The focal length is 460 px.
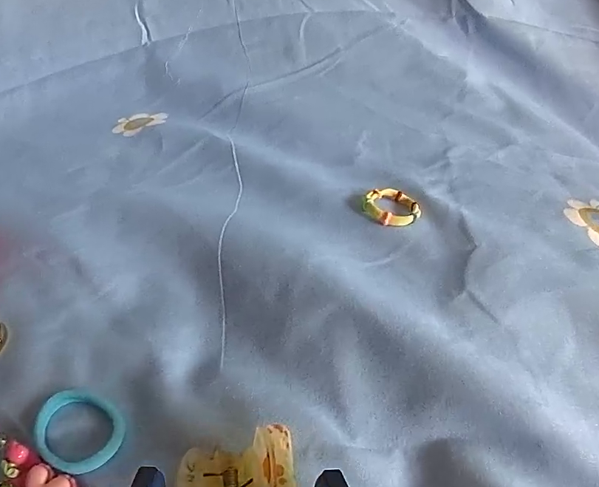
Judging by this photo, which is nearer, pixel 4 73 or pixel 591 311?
pixel 591 311

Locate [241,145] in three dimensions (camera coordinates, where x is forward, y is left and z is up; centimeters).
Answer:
(29.4, 3.6, 6.6)

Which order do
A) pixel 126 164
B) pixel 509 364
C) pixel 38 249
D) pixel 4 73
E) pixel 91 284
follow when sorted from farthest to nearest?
pixel 4 73 → pixel 126 164 → pixel 38 249 → pixel 91 284 → pixel 509 364

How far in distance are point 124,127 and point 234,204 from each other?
0.17m

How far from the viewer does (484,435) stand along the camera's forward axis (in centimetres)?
13.4

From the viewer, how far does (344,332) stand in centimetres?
16.5

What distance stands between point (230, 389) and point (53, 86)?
0.39 meters

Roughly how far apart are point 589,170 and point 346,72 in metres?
0.20

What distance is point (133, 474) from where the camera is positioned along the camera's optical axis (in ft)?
0.44

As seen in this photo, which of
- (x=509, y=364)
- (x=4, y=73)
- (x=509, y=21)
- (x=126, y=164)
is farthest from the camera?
(x=4, y=73)

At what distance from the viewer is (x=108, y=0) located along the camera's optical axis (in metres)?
0.40

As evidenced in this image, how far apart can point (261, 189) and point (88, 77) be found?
0.887 feet

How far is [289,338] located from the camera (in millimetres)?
170

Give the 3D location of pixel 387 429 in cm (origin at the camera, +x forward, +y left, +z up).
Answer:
(14.2, -3.1, -6.1)

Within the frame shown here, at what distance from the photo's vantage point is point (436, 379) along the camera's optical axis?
14.9 cm

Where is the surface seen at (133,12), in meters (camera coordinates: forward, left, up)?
(0.399, 0.152, 0.245)

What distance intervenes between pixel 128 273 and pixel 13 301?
73 mm

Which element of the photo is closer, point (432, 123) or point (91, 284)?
point (91, 284)

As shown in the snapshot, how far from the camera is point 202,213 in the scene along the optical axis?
23.5 centimetres

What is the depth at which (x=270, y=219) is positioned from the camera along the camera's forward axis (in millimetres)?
226

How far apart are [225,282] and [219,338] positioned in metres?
0.03

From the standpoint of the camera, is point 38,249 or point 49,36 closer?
point 38,249

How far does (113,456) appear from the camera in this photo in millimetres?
139
